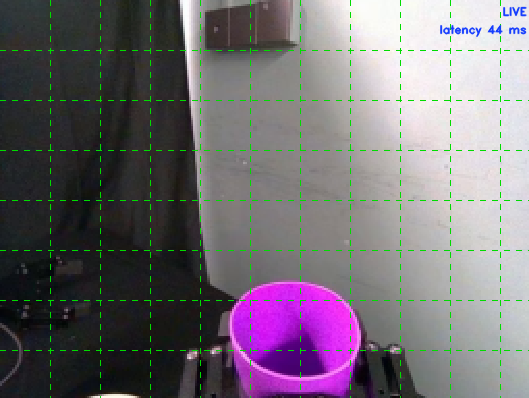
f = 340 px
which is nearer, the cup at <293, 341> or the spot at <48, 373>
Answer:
The cup at <293, 341>
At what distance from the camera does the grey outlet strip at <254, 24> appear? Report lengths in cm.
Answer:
79.0 cm
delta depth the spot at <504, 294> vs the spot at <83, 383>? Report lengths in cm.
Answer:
16.2 cm
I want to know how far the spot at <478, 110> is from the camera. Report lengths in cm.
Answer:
57.8 cm
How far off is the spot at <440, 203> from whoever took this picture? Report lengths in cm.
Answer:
64.7 cm
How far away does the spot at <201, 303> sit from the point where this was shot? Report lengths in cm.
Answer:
60.1 cm
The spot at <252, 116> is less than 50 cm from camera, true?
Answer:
No
